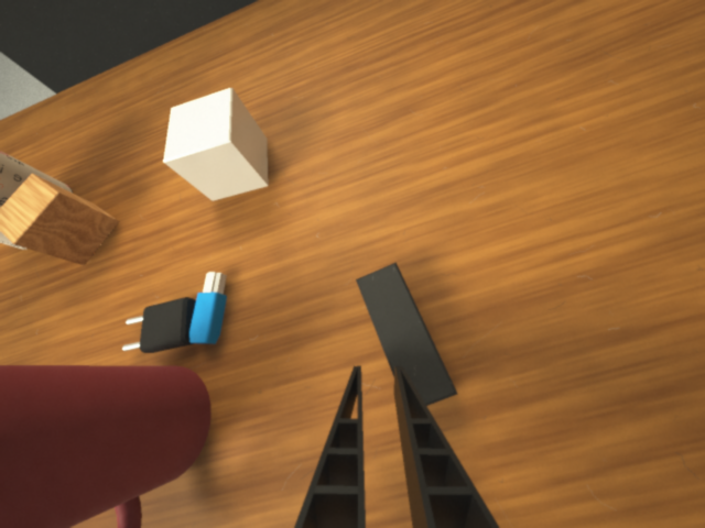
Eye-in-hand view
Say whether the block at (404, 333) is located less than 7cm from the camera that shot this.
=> No
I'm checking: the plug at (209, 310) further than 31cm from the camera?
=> No
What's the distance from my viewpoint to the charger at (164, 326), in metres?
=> Approximately 0.193m
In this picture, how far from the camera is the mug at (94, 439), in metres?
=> Approximately 0.116m
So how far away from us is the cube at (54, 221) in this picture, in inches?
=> Approximately 8.7in
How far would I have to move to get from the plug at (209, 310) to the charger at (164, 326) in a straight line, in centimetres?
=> Approximately 3.4cm
